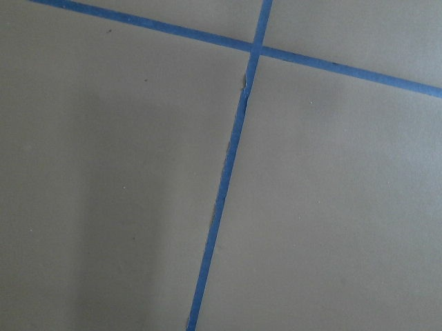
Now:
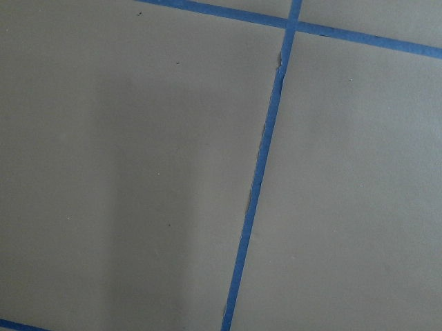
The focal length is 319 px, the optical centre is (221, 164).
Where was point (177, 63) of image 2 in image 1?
[146, 80]
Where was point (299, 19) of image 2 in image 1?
[263, 44]
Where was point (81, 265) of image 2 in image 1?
[44, 278]
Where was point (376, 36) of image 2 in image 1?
[334, 63]
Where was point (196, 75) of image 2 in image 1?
[164, 92]
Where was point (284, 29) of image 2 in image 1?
[249, 53]
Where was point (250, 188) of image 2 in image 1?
[214, 203]
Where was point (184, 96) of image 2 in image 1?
[151, 112]
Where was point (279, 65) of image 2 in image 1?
[244, 86]
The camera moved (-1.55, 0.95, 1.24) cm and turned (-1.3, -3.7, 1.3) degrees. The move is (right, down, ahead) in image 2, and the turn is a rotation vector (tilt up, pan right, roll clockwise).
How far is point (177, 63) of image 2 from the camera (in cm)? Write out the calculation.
Same point in image 1: (146, 80)
Lens distortion: small
Corrected for the turn = (146, 80) rotated by (1.3, 3.7, -1.3) degrees = (165, 75)
Shift in x = 165 - 177 = -12 px
Pixels from centre = 165 - 221 = -56 px
Depth = (focal length * move right - pixels from centre * move ahead) / shift = (319 * (-1.55) - (-56) * 1.24) / (-12) = (-494.45 - (-69.44)) / (-12) = -425.01 / (-12) = 35.4 cm
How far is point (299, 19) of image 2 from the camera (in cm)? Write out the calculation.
Same point in image 1: (263, 44)
Lens distortion: small
Corrected for the turn = (263, 44) rotated by (1.3, 3.7, -1.3) degrees = (282, 33)
Shift in x = 282 - 299 = -17 px
Pixels from centre = 282 - 221 = 61 px
Depth = (focal length * move right - pixels from centre * move ahead) / shift = (319 * (-1.55) - 61 * 1.24) / (-17) = (-494.45 - 75.64) / (-17) = -570.09 / (-17) = 33.5 cm
